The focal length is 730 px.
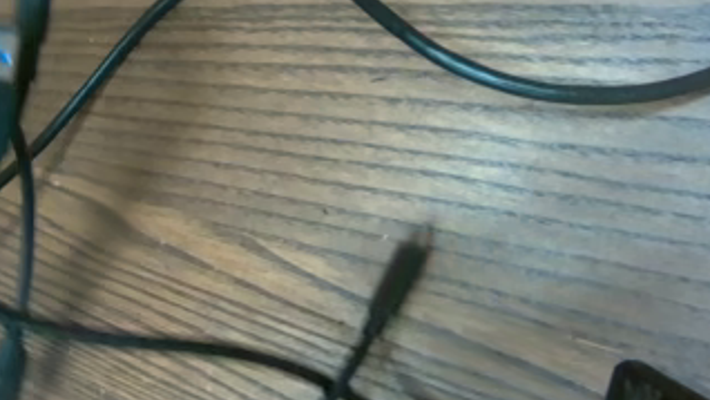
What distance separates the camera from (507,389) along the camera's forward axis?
0.734ft

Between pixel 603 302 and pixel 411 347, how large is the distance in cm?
5.8

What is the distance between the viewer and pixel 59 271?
0.278 m

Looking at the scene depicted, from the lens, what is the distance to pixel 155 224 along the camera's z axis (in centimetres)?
26.4

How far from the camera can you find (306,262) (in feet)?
0.801

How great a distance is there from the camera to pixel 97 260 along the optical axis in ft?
0.892

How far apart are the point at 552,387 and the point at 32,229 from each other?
199 mm

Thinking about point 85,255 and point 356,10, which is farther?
point 85,255

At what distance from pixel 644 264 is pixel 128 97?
0.605 feet

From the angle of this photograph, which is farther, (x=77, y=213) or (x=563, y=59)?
(x=77, y=213)

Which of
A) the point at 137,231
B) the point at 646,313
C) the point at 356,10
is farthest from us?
the point at 137,231

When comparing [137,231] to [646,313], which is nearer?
[646,313]

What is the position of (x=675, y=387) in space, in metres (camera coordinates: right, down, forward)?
(0.036, 0.021, 0.089)

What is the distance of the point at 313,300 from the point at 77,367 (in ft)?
0.335

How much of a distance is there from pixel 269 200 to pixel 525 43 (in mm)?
98

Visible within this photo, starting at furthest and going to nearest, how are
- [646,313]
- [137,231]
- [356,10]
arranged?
[137,231] > [356,10] > [646,313]

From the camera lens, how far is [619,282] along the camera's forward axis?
0.703ft

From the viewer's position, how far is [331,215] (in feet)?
0.793

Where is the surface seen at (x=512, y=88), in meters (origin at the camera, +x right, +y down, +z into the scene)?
(0.047, -0.034, 0.223)

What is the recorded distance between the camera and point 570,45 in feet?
0.716

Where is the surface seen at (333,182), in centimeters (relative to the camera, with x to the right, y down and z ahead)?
(-0.8, -0.6, 24.2)

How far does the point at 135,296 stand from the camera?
0.266m

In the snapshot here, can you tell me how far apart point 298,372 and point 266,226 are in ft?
0.160
